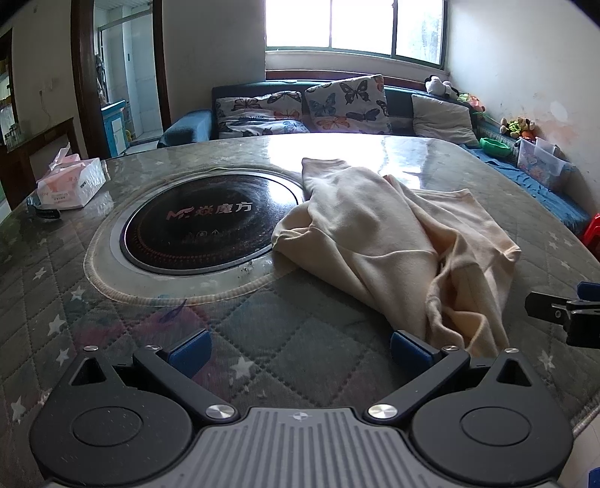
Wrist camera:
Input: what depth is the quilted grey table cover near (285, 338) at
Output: around 18.7 centimetres
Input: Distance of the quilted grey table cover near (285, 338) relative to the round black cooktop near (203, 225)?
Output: around 18.5 centimetres
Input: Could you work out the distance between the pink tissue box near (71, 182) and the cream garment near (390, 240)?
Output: around 50.8 centimetres
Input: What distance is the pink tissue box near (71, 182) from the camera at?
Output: around 35.0 centimetres
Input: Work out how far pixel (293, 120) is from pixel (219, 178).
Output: around 154.6 centimetres
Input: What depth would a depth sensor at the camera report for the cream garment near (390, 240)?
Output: around 21.3 centimetres
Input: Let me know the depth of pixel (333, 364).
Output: around 17.0 centimetres
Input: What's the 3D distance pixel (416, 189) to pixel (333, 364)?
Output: around 32.8 centimetres
